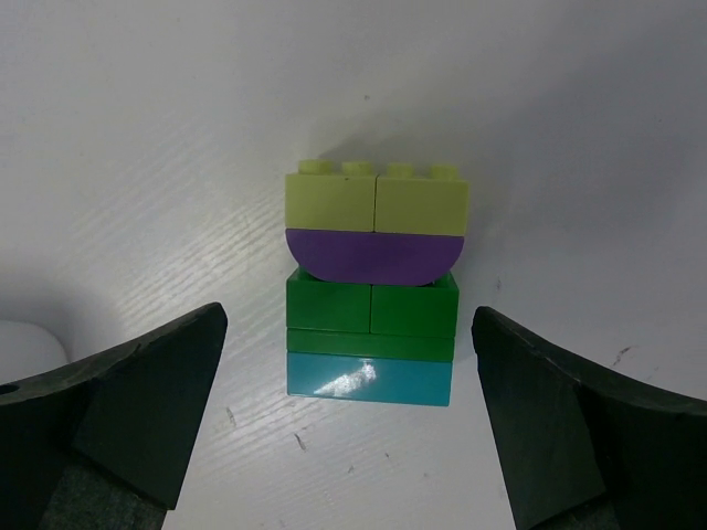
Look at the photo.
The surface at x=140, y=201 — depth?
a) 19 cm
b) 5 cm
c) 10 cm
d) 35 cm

a)

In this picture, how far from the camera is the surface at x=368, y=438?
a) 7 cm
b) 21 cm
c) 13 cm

b)

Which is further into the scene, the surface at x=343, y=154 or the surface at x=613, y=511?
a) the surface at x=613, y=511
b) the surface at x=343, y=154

b)

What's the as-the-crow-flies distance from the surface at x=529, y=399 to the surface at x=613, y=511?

3 cm.

